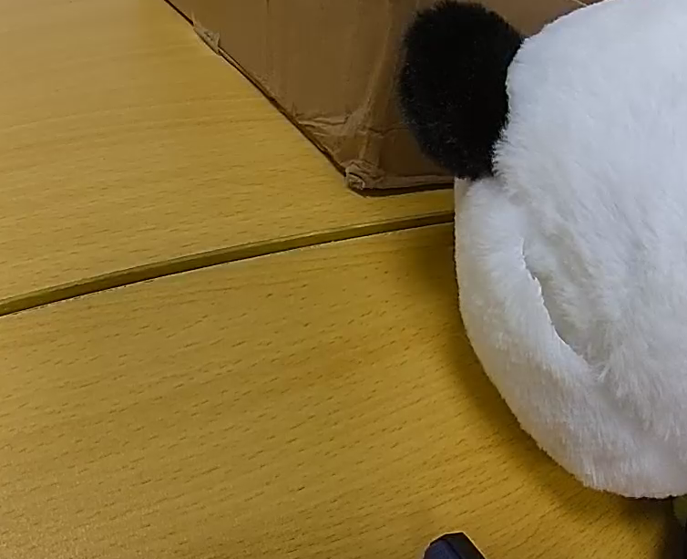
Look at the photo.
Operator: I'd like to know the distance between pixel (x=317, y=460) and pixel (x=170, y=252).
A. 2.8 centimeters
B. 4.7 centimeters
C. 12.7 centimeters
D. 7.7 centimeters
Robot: D
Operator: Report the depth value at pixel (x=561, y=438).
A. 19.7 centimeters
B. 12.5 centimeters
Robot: B
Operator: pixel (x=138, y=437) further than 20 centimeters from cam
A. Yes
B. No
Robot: B
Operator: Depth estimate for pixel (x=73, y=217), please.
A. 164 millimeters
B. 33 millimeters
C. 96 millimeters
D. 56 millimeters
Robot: A
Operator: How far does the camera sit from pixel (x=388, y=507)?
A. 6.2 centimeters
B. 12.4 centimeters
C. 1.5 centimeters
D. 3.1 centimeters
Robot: B
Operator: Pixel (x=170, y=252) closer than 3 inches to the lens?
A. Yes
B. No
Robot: B
